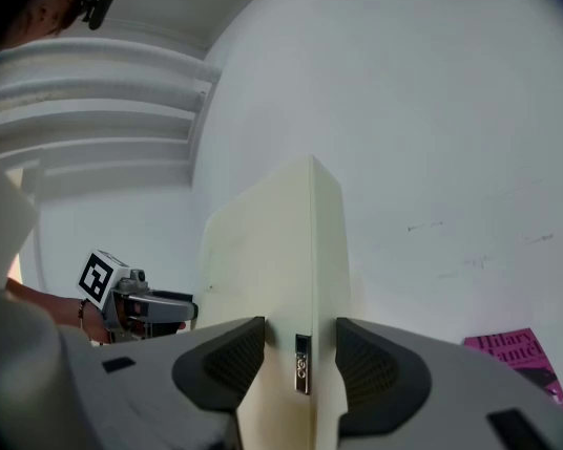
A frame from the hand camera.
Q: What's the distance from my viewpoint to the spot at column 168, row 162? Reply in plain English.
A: The z-distance from the camera to the spot at column 168, row 162 is 88.9cm.
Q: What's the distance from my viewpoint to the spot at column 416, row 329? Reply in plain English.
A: The z-distance from the camera to the spot at column 416, row 329 is 23.5cm.
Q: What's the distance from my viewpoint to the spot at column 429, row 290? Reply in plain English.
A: The z-distance from the camera to the spot at column 429, row 290 is 22.4cm.
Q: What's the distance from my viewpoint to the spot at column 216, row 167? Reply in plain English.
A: The z-distance from the camera to the spot at column 216, row 167 is 70.1cm.
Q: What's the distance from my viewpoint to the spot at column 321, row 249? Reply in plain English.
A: The z-distance from the camera to the spot at column 321, row 249 is 10.7cm.
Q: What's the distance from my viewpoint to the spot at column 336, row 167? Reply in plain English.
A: The z-distance from the camera to the spot at column 336, row 167 is 34.0cm.
